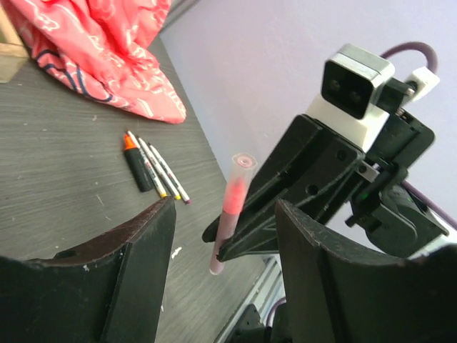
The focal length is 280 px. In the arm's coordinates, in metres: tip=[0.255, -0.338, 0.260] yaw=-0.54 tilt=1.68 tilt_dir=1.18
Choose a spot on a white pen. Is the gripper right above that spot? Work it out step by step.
White pen: pixel (161, 160)
Spot straight below the gripper: (1, 317)
Gap right in the picture ≈ 0.090 m
Gap up in the picture ≈ 0.302 m
Picture right, in the arm's axes = (cos(yaw), sin(yaw)) = (cos(-0.54), sin(-0.54)) = (0.858, -0.514)
Picture up, in the arm's axes = (-sin(yaw), cos(yaw)) = (0.514, 0.858)
Move = gap right × picture right + gap up × picture up = 0.090 × (0.858, -0.514) + 0.302 × (0.514, 0.858) = (0.232, 0.213) m
Goal = tip + move = (0.255, -0.338) + (0.232, 0.213) = (0.487, -0.125) m
Length of the move = √(0.232² + 0.213²) = 0.315 m
Lined up (within 0.02 m)? 0.315 ≥ 0.02, so no
